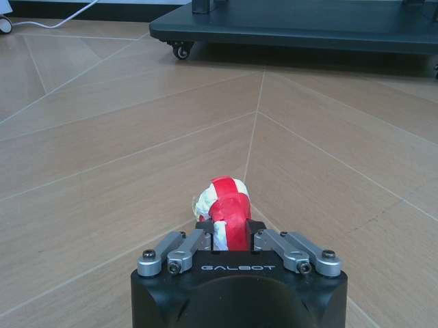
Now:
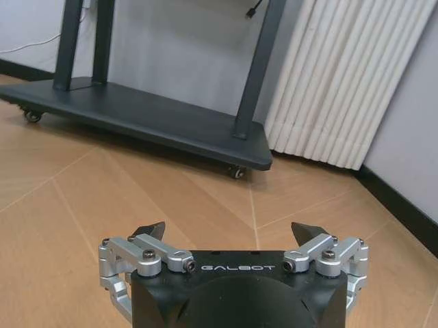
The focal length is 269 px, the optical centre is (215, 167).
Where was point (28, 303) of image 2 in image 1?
[379, 252]
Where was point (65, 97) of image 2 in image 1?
[214, 20]
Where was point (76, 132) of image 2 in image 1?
[229, 60]
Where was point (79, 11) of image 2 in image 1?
out of view
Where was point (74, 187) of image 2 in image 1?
[289, 118]
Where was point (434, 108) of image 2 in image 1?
out of view
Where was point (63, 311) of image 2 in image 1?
[428, 261]
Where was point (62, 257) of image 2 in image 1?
[360, 197]
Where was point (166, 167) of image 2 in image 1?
[355, 79]
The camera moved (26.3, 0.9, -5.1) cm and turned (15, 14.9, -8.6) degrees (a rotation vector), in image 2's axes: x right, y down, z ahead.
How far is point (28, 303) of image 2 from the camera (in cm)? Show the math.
Match in image 1: (379, 252)
Lens distortion: small
With the camera's turn undone = (379, 252) rotated by (-15, -14.9, 8.6) degrees = (290, 343)
Disparity in x = 290 - 28 = 262 px
Pixels from centre = 290 - 215 = 75 px
Depth = (focal length * move right - pixels from centre * move ahead) / disparity = (269 * 26.3 - 75 * (-5.1)) / 262 = (7074.7 - (-382.5)) / 262 = 7457.2 / 262 = 28.5 cm
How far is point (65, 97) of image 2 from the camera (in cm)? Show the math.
Match in image 1: (214, 20)
Lens distortion: small
With the camera's turn undone = (214, 20) rotated by (-15, -14.9, 8.6) degrees = (162, 96)
Disparity in x = 162 - 65 = 97 px
Pixels from centre = 162 - 215 = -53 px
Depth = (focal length * move right - pixels from centre * move ahead) / disparity = (269 * 26.3 - (-53) * (-5.1)) / 97 = (7074.7 - 270.3) / 97 = 6804.4 / 97 = 70.1 cm
